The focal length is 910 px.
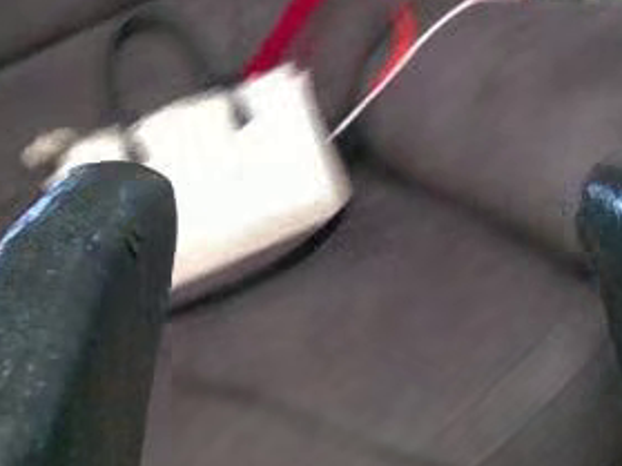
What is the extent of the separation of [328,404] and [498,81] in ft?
1.243

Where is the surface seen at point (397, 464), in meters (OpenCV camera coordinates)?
(0.073, 0.193, 0.780)

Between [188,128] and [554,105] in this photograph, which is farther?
[188,128]

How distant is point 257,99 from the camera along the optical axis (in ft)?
3.348

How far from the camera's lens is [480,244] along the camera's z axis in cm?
89.3

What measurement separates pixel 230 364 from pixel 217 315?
0.253ft

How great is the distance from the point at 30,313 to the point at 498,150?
852 mm

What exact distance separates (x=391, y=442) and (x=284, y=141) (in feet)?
1.243

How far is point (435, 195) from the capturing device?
3.266 feet

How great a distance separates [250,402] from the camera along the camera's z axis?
2.674 feet

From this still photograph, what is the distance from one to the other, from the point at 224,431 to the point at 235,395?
3.4 centimetres

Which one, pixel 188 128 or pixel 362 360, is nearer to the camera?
pixel 362 360

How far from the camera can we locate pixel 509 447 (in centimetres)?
79.6

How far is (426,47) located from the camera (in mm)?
1088

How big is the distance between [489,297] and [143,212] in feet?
2.539

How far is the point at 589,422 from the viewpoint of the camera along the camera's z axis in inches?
32.18

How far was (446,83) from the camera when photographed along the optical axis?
3.288ft

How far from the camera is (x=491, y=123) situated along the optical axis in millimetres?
905

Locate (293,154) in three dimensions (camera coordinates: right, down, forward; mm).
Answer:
(-21, -90, 1017)

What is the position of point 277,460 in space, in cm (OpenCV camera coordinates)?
(-2.9, 19.0, 78.4)
